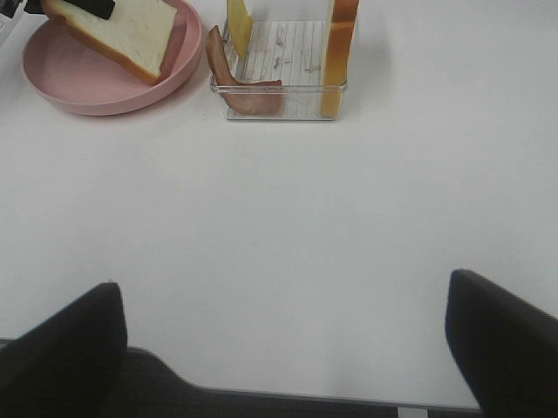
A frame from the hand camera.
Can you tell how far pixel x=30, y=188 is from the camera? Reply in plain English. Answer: Roughly 419mm.
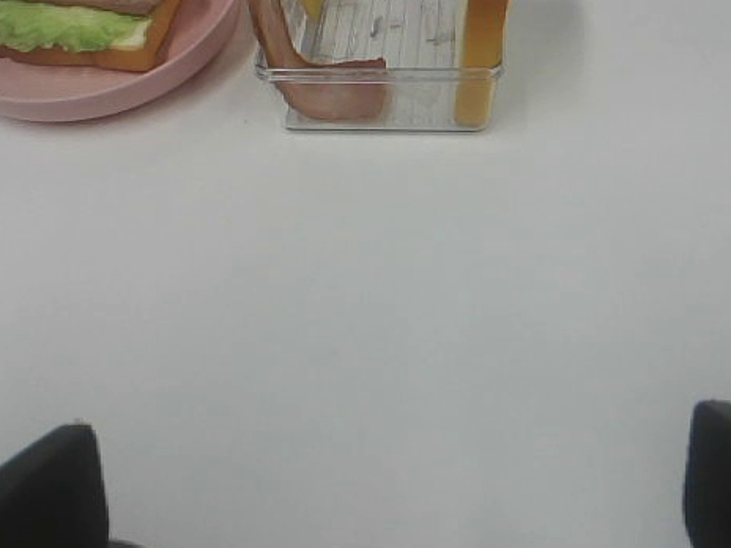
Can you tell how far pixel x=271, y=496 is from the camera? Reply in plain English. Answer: Roughly 335mm.
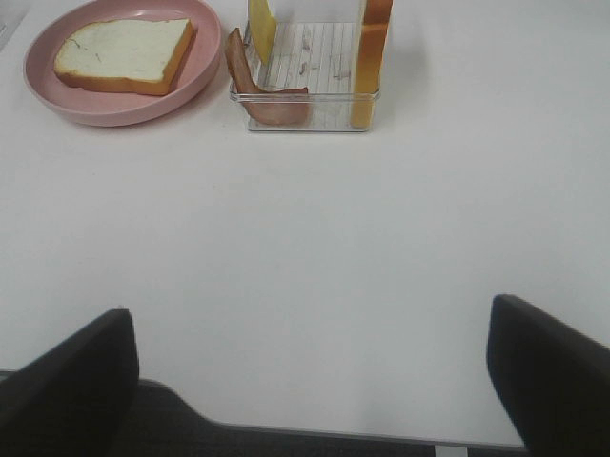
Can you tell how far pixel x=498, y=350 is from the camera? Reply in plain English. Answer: Roughly 115mm.
